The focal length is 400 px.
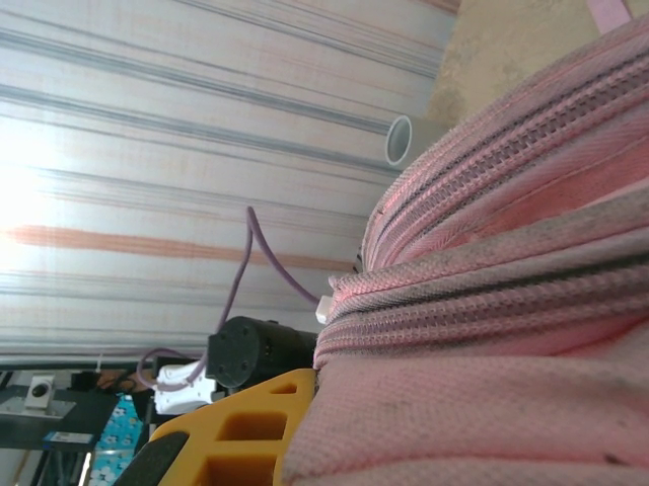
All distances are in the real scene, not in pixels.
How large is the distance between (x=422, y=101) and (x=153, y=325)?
68.4 cm

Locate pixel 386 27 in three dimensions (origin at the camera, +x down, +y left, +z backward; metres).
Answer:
(-0.353, -0.107, -0.658)

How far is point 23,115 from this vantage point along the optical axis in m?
0.588

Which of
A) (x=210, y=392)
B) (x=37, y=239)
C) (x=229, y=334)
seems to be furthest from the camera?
(x=37, y=239)

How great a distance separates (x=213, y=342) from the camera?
34.1 centimetres

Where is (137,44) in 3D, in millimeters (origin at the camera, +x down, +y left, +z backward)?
(-289, 271, -581)

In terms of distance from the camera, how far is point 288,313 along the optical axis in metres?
0.872

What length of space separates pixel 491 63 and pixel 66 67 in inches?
23.60

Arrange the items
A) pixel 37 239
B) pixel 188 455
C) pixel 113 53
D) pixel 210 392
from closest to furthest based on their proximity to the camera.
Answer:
pixel 188 455
pixel 210 392
pixel 113 53
pixel 37 239

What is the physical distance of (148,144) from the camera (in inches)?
25.59

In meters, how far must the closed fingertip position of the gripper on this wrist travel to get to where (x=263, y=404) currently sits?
0.025

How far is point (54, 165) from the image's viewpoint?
62.9 centimetres

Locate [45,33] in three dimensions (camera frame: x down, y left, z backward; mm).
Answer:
(-287, 384, -550)

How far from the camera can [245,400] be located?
74 mm

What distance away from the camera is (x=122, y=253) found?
0.724 metres

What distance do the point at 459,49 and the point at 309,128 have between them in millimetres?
269

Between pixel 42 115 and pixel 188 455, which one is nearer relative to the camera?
pixel 188 455

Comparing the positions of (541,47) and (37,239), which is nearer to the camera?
(541,47)

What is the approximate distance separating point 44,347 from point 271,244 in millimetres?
484

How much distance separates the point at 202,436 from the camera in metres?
0.061

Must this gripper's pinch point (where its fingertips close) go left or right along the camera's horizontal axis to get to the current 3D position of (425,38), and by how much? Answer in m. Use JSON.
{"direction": "right", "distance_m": 0.177}

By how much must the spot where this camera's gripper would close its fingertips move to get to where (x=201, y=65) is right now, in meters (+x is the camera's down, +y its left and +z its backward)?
(-0.306, 0.188, -0.521)

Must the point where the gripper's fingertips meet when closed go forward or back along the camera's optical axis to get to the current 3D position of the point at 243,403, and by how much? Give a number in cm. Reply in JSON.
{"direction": "back", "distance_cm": 2.1}

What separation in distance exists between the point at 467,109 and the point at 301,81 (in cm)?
27.3

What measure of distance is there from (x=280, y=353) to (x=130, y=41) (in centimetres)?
52.2

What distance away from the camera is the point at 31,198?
25.36 inches

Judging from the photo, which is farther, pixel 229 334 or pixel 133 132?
pixel 133 132
